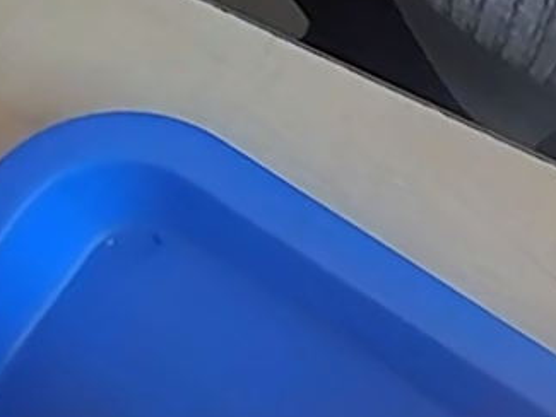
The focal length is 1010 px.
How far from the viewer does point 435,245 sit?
29.4 cm

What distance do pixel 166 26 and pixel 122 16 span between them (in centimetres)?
1.4

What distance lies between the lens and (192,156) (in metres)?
0.279

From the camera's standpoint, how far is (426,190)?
298 mm

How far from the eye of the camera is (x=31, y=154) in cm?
27.6

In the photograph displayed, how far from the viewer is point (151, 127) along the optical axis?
0.278m

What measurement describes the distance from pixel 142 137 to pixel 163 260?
1.59 inches

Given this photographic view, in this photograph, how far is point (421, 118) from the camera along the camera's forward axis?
303 mm

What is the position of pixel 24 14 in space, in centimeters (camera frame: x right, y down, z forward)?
(-7.6, -5.8, 32.0)

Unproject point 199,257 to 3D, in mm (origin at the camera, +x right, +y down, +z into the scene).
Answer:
(-23, 15, 298)

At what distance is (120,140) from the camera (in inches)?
10.86

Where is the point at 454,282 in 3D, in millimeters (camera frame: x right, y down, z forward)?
(52, 22, 291)

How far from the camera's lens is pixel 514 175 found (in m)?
0.297

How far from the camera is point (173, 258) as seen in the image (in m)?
0.298
